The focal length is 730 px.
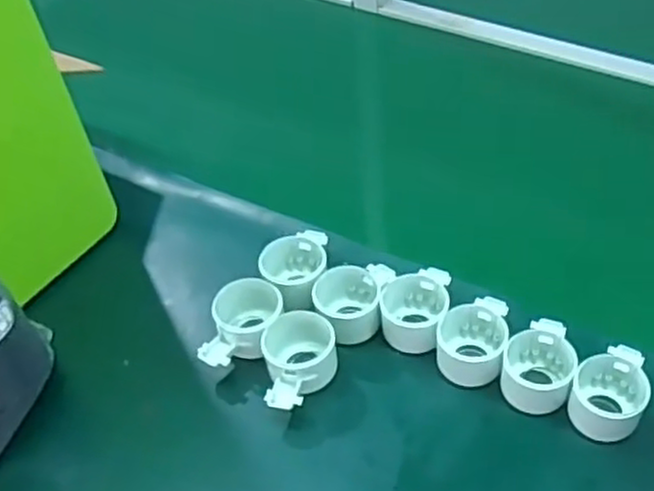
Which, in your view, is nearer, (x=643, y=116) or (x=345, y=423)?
(x=345, y=423)

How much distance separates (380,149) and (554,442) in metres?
0.710

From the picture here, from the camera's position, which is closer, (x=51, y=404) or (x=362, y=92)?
(x=51, y=404)

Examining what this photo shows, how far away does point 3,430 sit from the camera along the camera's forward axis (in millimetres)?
597

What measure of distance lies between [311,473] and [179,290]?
23.9 centimetres

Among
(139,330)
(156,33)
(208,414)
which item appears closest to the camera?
(208,414)

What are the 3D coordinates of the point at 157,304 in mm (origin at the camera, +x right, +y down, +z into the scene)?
(-156, 57, 710)

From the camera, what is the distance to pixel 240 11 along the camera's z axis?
1.023m

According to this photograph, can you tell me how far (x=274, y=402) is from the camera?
58.4 cm

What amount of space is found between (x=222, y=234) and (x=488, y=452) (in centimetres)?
34.5

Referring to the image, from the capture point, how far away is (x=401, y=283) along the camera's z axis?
0.652 m

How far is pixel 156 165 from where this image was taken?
91.8cm

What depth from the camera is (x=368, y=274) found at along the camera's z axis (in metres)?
0.664

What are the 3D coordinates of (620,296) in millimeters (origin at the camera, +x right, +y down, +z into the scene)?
(465, 79, 1116)

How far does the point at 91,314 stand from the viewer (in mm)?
701

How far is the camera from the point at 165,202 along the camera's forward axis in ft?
2.596

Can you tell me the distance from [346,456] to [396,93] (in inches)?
28.07

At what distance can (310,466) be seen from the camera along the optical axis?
56.8 cm

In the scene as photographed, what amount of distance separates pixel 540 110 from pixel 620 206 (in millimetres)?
192

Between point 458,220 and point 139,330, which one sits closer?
point 139,330

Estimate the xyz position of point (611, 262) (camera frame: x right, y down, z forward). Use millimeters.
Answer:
(449, 26, 1115)

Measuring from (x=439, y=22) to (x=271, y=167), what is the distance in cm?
33.0

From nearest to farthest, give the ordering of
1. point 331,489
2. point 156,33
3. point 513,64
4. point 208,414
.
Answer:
point 331,489 < point 208,414 < point 156,33 < point 513,64
